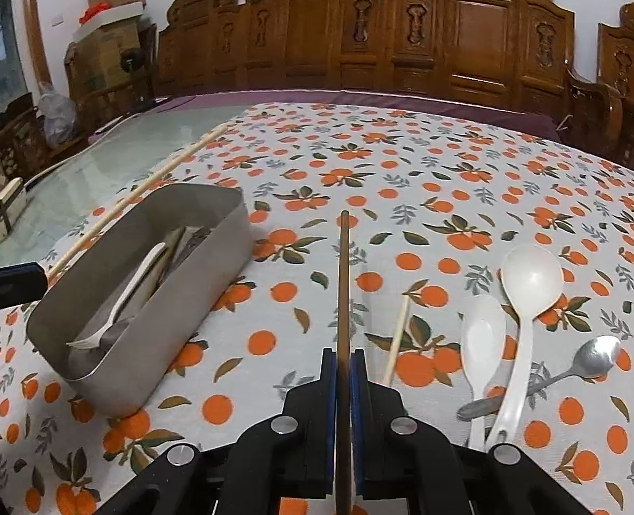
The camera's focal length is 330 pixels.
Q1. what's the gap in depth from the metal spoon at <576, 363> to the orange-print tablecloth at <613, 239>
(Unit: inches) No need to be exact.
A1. Along the viewing axis, the orange-print tablecloth at <613, 239> lies beyond the metal spoon at <576, 363> by 4 inches.

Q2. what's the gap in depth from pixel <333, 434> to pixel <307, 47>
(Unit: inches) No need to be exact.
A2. Along the viewing axis, pixel <307, 47> lies beyond pixel <333, 434> by 45 inches.

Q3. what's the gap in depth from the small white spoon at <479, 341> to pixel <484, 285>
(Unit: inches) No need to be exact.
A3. Along the viewing axis, pixel <484, 285> lies beyond the small white spoon at <479, 341> by 2 inches.

